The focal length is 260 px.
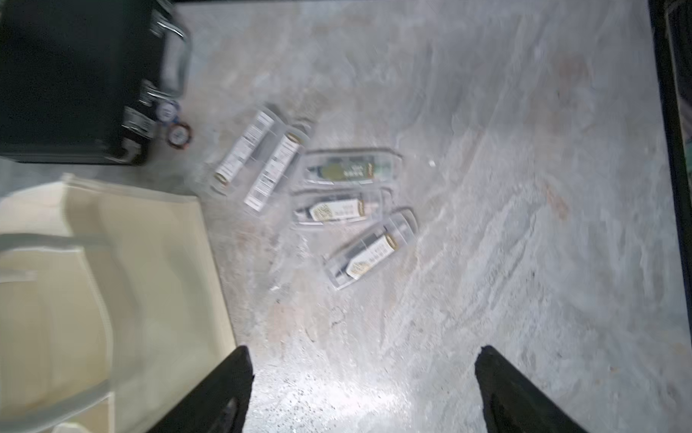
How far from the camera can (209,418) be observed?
0.074 m

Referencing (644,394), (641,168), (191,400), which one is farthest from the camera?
(641,168)

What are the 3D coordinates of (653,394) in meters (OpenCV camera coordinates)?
(0.386, 0.208, 0.300)

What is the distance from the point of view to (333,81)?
15.40 inches

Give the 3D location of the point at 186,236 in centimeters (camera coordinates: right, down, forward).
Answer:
(-21.3, 2.5, 35.4)

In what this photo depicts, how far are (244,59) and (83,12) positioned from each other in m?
0.214

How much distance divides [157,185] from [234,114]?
15.2 centimetres

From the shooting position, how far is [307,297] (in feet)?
1.145

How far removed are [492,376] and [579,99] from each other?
447mm

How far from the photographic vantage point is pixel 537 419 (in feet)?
0.204

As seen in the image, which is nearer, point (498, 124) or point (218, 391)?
point (218, 391)

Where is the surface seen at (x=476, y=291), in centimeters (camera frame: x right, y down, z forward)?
(17.4, 9.2, 33.0)

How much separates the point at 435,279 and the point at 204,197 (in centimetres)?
34.5

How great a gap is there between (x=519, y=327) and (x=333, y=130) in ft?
1.167

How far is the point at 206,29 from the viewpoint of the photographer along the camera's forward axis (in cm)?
42.8

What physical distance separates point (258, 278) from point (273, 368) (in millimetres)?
111

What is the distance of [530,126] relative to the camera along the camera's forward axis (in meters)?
0.353

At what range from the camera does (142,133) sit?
38.5cm

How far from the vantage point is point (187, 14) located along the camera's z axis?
43.3 centimetres

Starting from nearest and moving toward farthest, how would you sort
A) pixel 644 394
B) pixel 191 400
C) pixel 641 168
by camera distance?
pixel 191 400 < pixel 644 394 < pixel 641 168

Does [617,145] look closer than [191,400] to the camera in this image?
No

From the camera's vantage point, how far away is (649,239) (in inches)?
12.56

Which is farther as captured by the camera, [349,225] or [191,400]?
[349,225]
